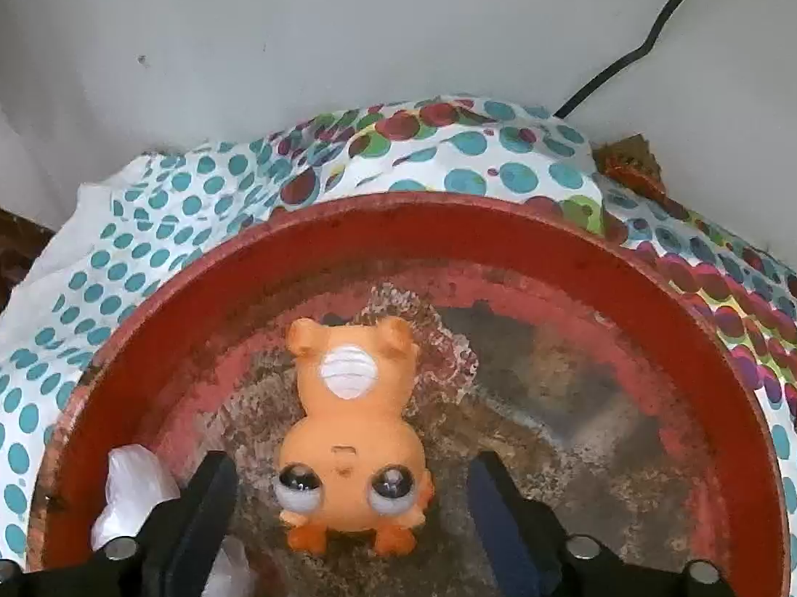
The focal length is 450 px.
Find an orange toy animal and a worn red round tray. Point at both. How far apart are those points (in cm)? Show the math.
Orange toy animal: at (352, 468), depth ≈ 13.7 cm
Worn red round tray: at (562, 357), depth ≈ 20.9 cm
Difference in the image plane ≈ 11.1 cm
Depth difference = 20.9 − 13.7 = 7.2 cm
Distance = √(difference in the image plane² + depth difference²) = √(11.1² + 7.2²) = 13.2 cm
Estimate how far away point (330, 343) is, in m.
0.157
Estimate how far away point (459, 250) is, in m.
0.228
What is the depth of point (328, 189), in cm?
27.4
